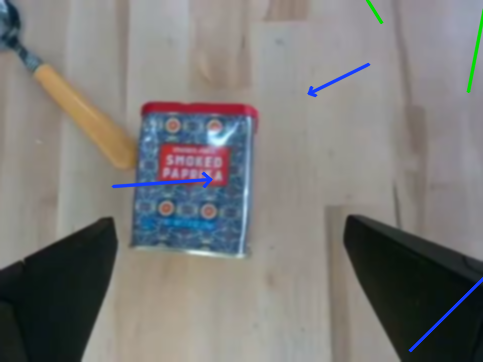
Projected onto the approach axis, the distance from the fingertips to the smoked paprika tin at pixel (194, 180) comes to 0.065 meters.
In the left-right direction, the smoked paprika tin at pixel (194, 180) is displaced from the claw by 0.018 meters left.
